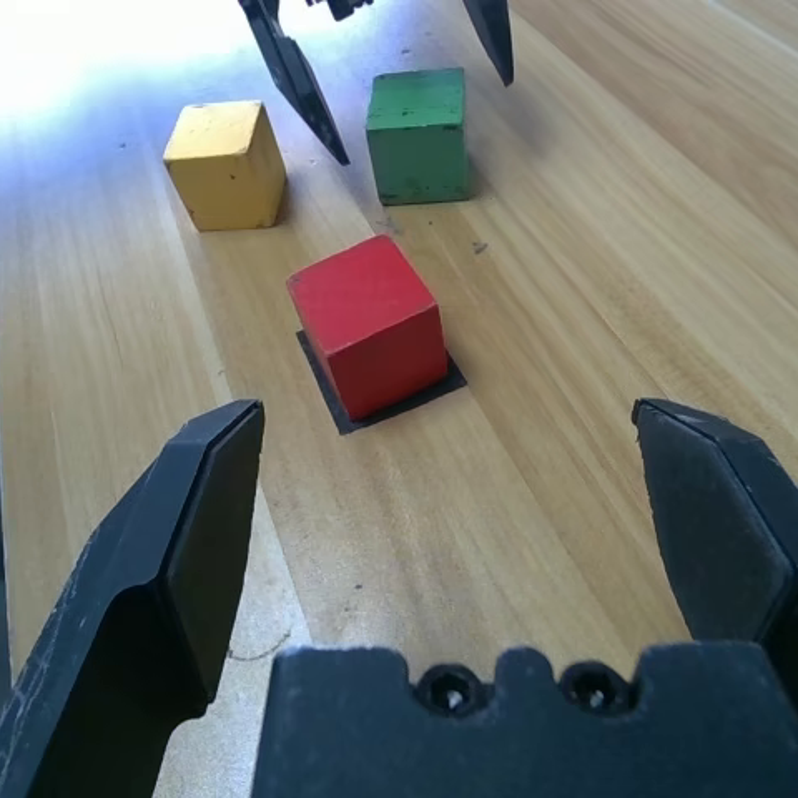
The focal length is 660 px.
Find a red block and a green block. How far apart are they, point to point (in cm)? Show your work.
Red block: at (368, 315), depth: about 20.8 cm
Green block: at (416, 145), depth: about 26.9 cm
Offset across the image: about 7.9 cm
Depth offset = 26.9 - 20.8 = 6.1 cm
Total distance = sqrt(offset across the image^2 + depth offset^2) = sqrt(7.9^2 + 6.1^2) = 10.0 cm
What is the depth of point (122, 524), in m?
0.086
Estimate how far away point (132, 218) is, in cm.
31.4
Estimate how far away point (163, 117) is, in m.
0.361
